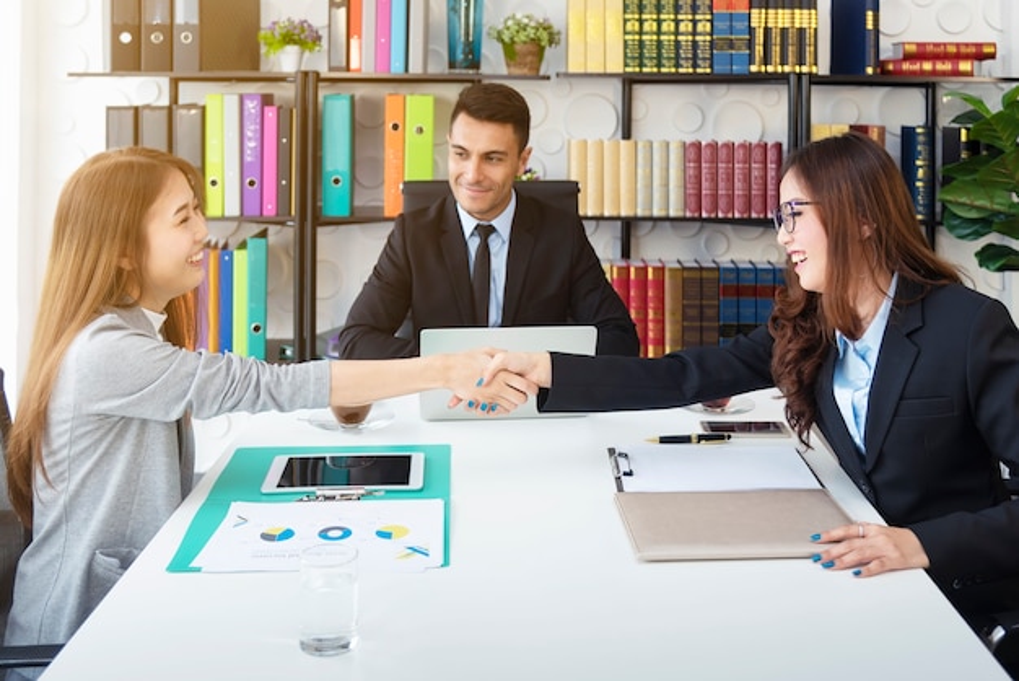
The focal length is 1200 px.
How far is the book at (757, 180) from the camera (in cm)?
375.6
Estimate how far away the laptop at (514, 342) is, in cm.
208.8
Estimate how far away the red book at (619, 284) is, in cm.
375.4
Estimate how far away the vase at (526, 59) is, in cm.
376.2
